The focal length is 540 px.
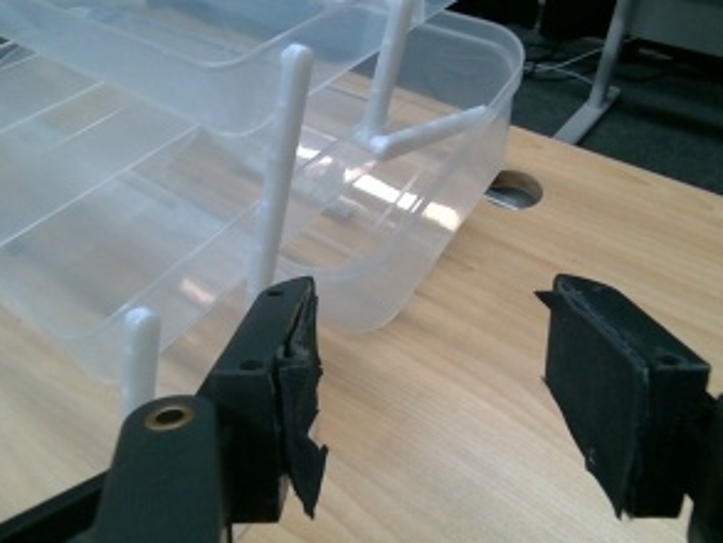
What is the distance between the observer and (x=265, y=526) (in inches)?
10.27

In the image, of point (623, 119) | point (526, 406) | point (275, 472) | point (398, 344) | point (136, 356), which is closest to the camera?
point (275, 472)

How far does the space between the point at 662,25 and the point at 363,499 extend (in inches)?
65.35

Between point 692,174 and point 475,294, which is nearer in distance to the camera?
point 475,294

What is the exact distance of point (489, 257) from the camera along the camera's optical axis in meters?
0.377

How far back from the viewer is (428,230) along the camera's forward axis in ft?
1.012

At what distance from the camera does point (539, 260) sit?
1.220 ft

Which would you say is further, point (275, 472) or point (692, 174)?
point (692, 174)

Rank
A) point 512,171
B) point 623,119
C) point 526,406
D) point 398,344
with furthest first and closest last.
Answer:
point 623,119 > point 512,171 > point 398,344 > point 526,406

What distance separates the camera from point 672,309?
0.336m

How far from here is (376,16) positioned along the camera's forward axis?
209 mm

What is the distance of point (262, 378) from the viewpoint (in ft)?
0.231

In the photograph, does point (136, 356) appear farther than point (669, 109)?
No

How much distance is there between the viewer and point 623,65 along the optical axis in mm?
1844

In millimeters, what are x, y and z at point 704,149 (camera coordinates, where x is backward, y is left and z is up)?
(-1514, -1004, 358)

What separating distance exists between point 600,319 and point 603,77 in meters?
1.752

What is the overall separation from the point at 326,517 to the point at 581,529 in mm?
124

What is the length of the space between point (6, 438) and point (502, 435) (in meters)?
0.272

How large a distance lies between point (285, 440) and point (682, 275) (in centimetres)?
36.4

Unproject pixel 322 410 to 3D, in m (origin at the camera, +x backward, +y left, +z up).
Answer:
(-0.302, 0.022, -0.079)

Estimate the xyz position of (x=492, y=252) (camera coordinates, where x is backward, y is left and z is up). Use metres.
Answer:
(-0.379, -0.094, 0.013)

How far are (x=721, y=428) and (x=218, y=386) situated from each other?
63 millimetres

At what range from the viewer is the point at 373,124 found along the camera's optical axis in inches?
8.91
